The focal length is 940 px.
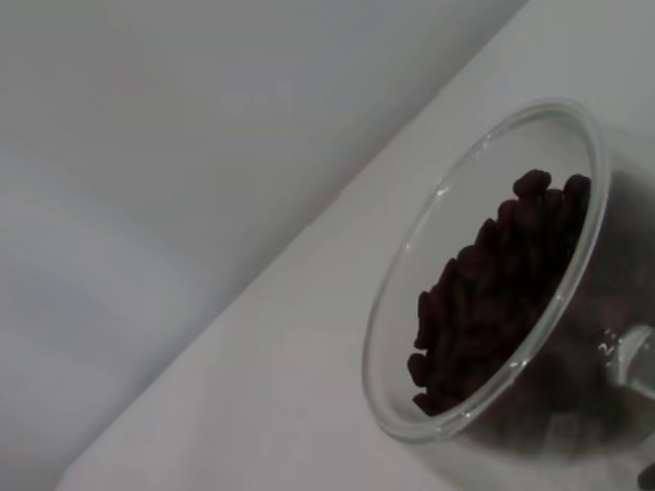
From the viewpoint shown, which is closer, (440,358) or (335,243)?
(440,358)

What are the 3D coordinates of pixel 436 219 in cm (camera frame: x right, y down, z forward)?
(2.7, -0.6, 23.2)

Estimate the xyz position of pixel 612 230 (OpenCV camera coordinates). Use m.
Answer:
(0.056, -0.003, 0.189)

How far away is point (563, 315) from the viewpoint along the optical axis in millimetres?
179

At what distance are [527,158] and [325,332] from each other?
29.3 cm

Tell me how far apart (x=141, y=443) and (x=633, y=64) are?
500 mm

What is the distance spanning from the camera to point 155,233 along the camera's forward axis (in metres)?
0.65

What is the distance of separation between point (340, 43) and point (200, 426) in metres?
0.27

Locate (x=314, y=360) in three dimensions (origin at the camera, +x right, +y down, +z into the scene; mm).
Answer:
(-7, 61, 502)

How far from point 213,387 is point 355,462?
0.25 m

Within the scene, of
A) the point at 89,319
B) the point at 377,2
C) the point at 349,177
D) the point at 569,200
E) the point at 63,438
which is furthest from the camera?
the point at 63,438

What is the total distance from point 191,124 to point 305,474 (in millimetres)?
234

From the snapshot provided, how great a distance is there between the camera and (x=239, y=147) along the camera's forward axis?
23.02 inches

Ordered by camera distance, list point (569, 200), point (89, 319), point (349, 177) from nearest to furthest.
point (569, 200) → point (349, 177) → point (89, 319)

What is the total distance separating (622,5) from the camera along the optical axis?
1.285 ft

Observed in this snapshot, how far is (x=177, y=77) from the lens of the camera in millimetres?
548

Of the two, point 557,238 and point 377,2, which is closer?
point 557,238

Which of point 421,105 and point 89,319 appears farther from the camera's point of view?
point 89,319

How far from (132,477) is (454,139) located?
387 mm

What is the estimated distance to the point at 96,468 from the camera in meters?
0.82

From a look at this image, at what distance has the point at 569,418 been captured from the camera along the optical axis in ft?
0.63

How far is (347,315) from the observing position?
49.2cm

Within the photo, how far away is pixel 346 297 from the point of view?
0.51 m
